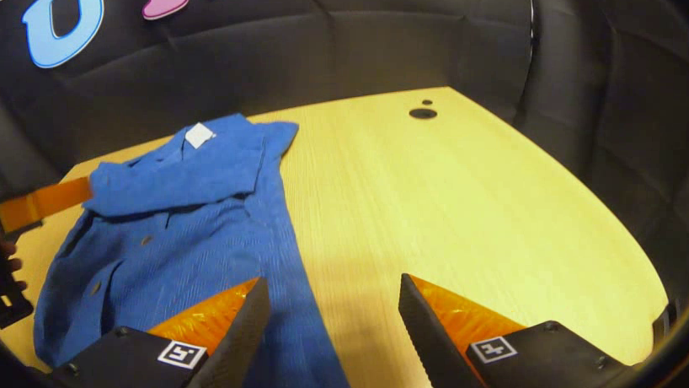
1. Find the table and give the pixel.
(499, 204)
2. Compare point (483, 127) with point (530, 175): which one is closer to the camera?
Point (530, 175)
